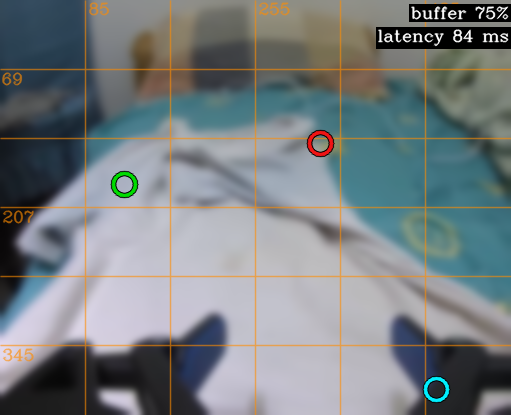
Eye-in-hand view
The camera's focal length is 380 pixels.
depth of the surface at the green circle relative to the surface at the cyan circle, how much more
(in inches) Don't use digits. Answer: seventeen inches
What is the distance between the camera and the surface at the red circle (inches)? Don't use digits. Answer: twenty-six inches
